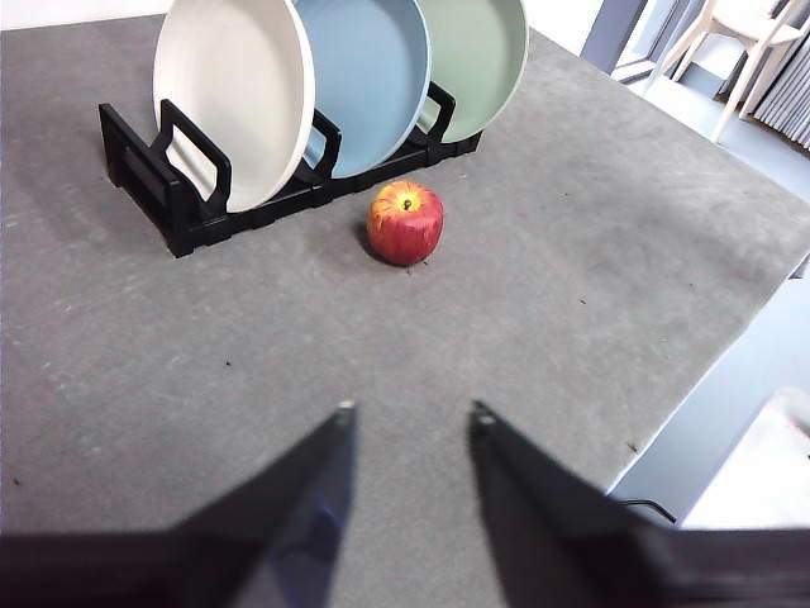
The apple located at (406, 212) is approximately 6.8 centimetres in width.
